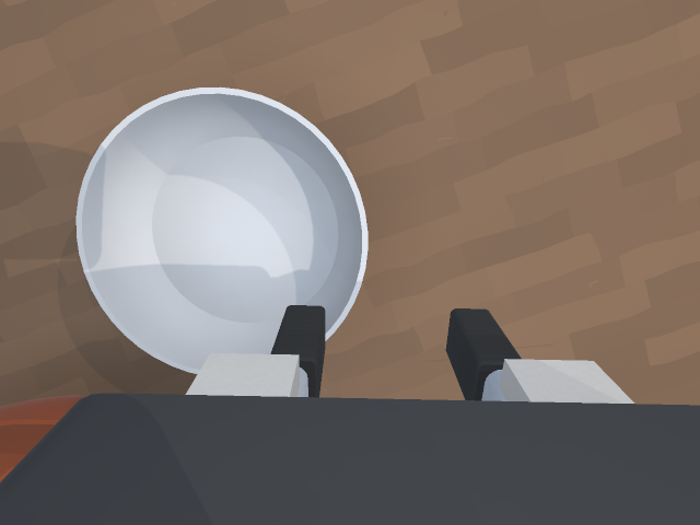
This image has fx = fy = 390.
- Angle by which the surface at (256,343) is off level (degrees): 66
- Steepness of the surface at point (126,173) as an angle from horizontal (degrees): 73
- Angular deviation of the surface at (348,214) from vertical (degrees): 27
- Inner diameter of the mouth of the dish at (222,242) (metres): 0.10
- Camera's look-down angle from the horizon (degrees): 80
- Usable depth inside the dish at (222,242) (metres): 0.03
